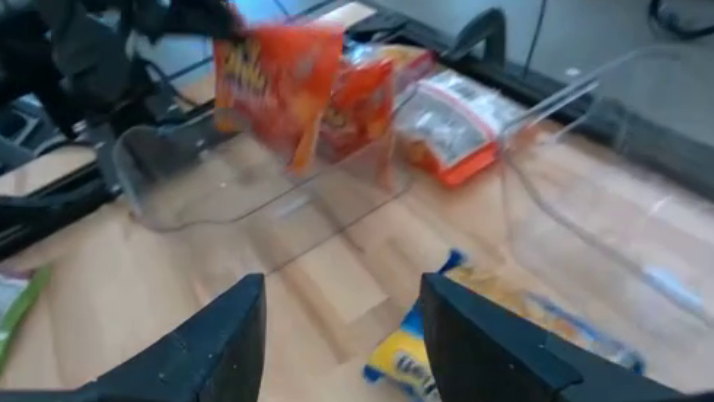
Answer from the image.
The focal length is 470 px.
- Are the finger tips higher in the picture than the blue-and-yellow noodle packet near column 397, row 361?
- Yes.
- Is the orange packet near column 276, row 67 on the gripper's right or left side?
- Left, no doubt.
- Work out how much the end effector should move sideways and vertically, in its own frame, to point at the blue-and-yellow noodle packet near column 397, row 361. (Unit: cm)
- Move the gripper 5.0 cm to the right and 14.7 cm down.
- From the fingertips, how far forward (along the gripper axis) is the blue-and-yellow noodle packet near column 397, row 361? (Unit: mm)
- I'd say 160 mm.
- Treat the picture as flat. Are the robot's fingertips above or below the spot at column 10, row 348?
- The robot's fingertips appear above the spot at column 10, row 348 in the picture.
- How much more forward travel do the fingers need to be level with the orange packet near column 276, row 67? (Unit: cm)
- I'd say 28.5 cm.
